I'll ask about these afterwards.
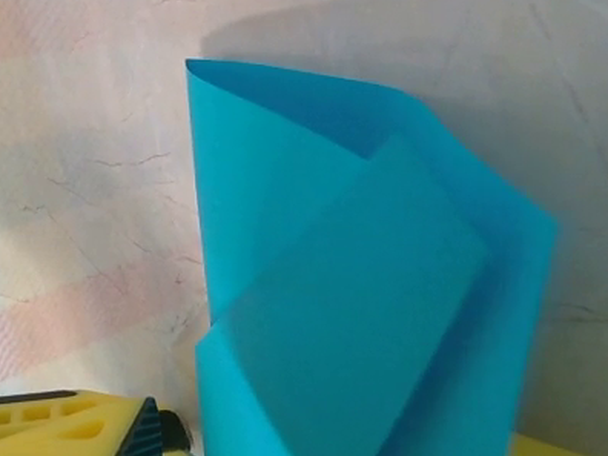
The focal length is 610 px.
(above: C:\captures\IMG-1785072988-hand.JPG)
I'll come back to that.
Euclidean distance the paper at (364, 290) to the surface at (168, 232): 0.08 m
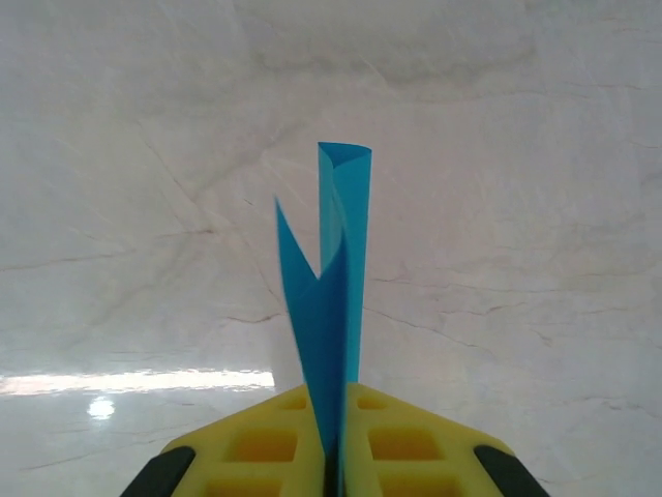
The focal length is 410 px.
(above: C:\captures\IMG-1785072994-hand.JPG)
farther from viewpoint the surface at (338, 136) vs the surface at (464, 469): the surface at (338, 136)
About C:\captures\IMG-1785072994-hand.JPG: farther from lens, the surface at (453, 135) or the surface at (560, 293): the surface at (560, 293)
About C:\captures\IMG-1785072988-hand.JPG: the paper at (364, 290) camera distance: 0.08 m
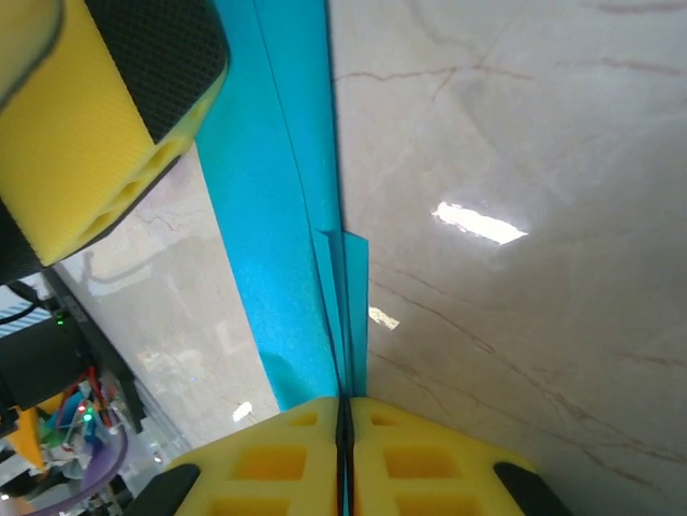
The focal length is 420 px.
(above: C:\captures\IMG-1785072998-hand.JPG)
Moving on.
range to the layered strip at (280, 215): 0.08 m
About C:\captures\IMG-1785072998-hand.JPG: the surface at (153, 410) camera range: 0.29 m
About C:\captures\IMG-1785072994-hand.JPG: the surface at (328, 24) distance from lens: 0.20 m
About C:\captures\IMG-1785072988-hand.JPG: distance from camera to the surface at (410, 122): 0.08 m
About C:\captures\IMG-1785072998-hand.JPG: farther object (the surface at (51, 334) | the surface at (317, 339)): the surface at (51, 334)
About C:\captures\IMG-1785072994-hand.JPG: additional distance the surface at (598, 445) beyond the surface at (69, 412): 0.10 m
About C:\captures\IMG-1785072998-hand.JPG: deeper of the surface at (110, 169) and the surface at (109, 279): the surface at (109, 279)
